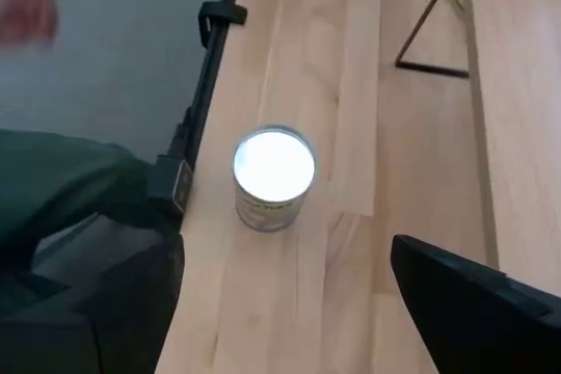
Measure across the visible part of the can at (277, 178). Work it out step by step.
Real size: about 6.1 cm
Opposite edges: (235, 178), (314, 178)
Size in the image = 314 - 235 = 79 px
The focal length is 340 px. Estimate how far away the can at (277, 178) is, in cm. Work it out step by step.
Depth = focal length * real size / size in the image = 340 * 6.1 / 79 = 26.3 cm
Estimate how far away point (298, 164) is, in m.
0.267
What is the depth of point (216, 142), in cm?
37.5
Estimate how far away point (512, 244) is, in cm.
19.7
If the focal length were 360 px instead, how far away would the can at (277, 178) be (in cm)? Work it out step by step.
Depth = focal length * real size / size in the image = 360 * 6.1 / 79 = 27.8 cm
